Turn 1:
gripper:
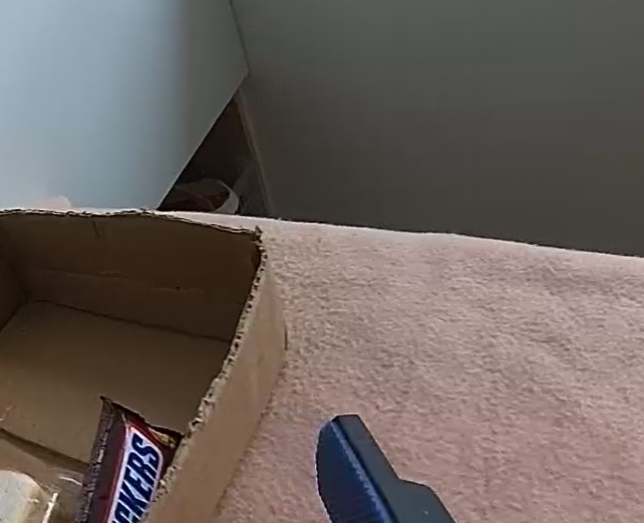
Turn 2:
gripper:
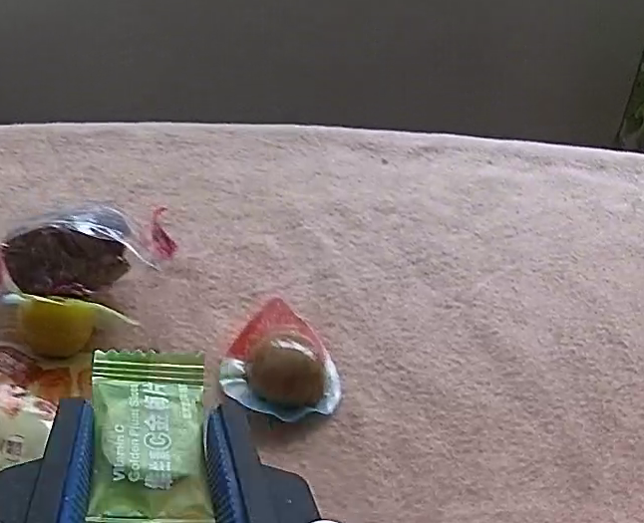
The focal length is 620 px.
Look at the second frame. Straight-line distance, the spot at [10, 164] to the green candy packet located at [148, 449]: 9 inches.
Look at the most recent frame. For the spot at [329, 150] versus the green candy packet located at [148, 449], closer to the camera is the green candy packet located at [148, 449].
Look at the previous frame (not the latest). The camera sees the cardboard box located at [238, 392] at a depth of 8 inches.
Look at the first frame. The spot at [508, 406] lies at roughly 9 inches from the camera.
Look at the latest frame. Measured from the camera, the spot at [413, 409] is 8 inches away.
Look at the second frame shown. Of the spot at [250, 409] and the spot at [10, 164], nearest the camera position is the spot at [250, 409].
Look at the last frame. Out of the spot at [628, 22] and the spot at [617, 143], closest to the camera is the spot at [628, 22].
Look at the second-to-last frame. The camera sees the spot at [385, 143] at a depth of 30 inches.
